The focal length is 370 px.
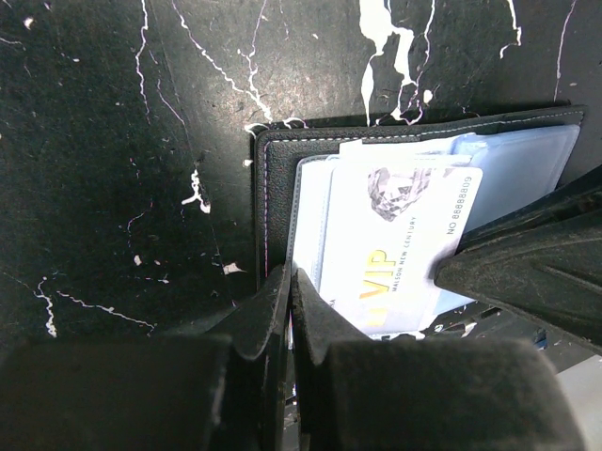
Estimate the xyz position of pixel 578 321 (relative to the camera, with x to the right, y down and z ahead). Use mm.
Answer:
(105, 35, 134)

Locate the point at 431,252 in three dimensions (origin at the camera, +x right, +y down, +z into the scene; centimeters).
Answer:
(5.7, 1.0, 15.2)

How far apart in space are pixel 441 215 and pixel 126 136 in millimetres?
114

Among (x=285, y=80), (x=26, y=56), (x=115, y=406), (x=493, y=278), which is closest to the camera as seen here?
(x=115, y=406)

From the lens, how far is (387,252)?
14.8 cm

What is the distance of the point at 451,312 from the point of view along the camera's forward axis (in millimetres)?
216

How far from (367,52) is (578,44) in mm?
102

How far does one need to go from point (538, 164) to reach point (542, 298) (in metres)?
0.07

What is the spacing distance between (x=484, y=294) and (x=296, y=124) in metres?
0.10

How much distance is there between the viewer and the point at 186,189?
0.395ft

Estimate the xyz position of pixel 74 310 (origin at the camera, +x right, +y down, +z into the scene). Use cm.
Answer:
(-7.6, 2.9, 12.6)

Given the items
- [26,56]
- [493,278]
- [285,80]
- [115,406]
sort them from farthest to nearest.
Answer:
[493,278] → [285,80] → [26,56] → [115,406]

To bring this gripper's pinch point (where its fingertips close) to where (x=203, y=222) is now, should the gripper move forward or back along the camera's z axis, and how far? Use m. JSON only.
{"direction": "back", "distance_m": 0.021}

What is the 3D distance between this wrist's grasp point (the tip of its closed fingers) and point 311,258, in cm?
1.2

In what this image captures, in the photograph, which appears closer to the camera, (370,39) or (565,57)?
(370,39)

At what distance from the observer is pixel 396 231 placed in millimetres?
144

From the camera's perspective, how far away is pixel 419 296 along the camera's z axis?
166mm

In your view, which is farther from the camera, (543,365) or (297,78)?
(297,78)

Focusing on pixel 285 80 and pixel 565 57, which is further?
pixel 565 57

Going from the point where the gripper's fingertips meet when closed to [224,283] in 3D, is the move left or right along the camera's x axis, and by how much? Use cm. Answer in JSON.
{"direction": "left", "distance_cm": 2.6}

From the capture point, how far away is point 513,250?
0.13 m

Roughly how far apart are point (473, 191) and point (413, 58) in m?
0.05

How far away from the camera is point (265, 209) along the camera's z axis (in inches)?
5.18

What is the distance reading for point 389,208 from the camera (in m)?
0.14

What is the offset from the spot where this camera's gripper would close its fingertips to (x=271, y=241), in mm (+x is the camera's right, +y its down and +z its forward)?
(-7, -14, -10)

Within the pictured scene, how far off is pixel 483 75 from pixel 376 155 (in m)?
0.06

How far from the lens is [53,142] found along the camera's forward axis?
0.327 ft
